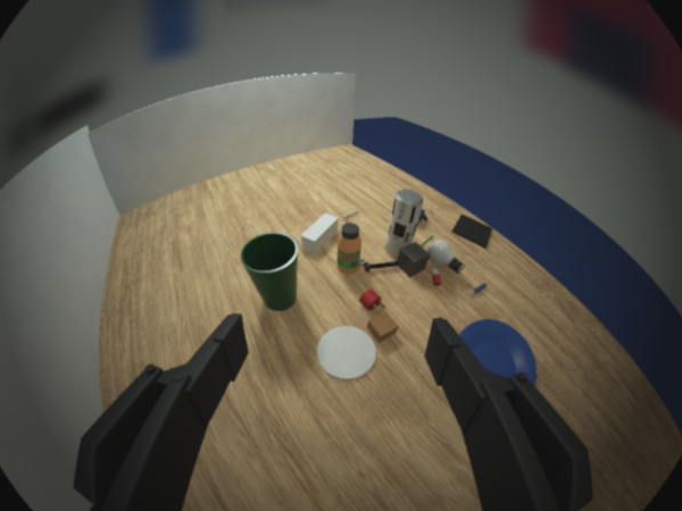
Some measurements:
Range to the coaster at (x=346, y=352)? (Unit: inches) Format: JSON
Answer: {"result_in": 13.6}
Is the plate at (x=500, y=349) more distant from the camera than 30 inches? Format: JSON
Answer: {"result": false}
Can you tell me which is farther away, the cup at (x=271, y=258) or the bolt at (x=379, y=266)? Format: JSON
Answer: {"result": "bolt"}
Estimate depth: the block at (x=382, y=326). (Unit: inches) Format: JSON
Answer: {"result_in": 14.1}
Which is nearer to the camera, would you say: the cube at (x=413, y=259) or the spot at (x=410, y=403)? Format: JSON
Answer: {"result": "spot at (x=410, y=403)"}
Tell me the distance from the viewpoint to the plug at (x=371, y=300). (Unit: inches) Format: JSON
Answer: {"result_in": 15.4}
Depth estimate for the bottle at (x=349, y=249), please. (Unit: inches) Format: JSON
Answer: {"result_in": 16.5}
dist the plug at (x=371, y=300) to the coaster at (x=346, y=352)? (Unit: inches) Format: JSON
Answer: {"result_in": 3.7}
